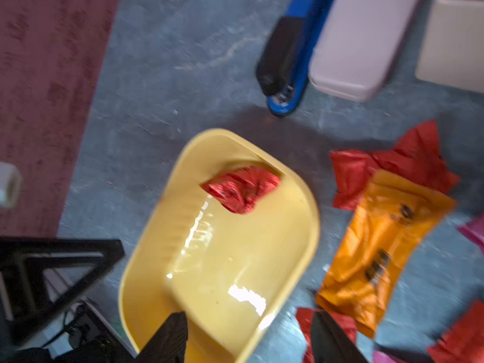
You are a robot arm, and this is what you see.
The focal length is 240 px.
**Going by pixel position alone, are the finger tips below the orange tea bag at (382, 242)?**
yes

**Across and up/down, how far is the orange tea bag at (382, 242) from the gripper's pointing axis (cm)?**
11.0cm right; 2.9cm down

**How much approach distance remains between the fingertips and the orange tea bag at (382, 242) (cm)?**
9.2cm

